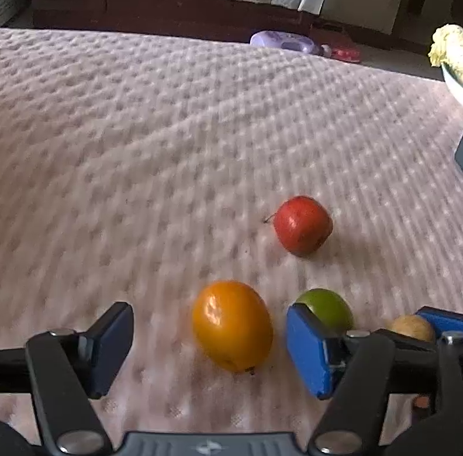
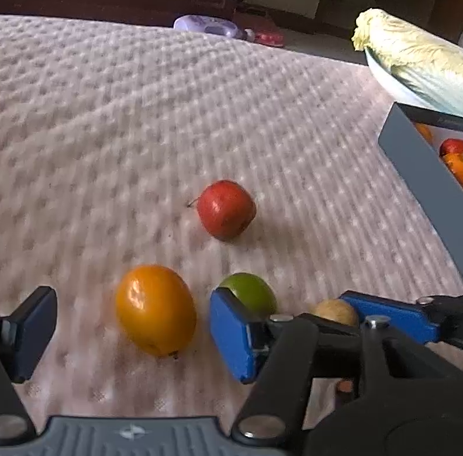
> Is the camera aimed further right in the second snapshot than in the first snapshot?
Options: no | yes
yes
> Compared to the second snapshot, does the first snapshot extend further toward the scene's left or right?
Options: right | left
left
